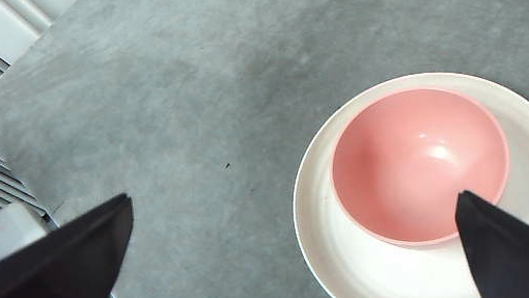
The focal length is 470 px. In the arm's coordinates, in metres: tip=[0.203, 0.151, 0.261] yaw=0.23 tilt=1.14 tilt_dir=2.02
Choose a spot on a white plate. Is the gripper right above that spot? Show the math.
White plate: at (414, 293)
Where the gripper would land: below the picture
Offset right in the picture ~ -0.019 m
Offset up in the picture ~ 0.052 m
Picture right, in the arm's axes = (cos(yaw), sin(yaw)) = (cos(0.23), sin(0.23)) = (0.974, 0.228)
Picture up, in the arm's axes = (-sin(yaw), cos(yaw)) = (-0.228, 0.974)
Move = offset right * picture right + offset up * picture up = -0.019 * (0.974, 0.228) + 0.052 * (-0.228, 0.974) = (-0.030, 0.046) m
Target = tip + move = (0.203, 0.151) + (-0.030, 0.046) = (0.173, 0.197) m
Length of the move = sqrt((-0.030)**2 + 0.046**2) = 0.055 m
Lined up (within 0.02 m)? 0.055 >= 0.02, so no
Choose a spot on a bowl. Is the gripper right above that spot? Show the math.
Bowl: at (421, 145)
Where the gripper would land: below the picture
Offset right in the picture ~ 0.008 m
Offset up in the picture ~ 0.159 m
Picture right, in the arm's axes = (cos(yaw), sin(yaw)) = (cos(0.23), sin(0.23)) = (0.974, 0.228)
Picture up, in the arm's axes = (-sin(yaw), cos(yaw)) = (-0.228, 0.974)
Move = offset right * picture right + offset up * picture up = 0.008 * (0.974, 0.228) + 0.159 * (-0.228, 0.974) = (-0.028, 0.157) m
Target = tip + move = (0.203, 0.151) + (-0.028, 0.157) = (0.175, 0.308) m
Length of the move = sqrt((-0.028)**2 + 0.157**2) = 0.159 m
Lined up (within 0.02 m)? 0.159 >= 0.02, so no
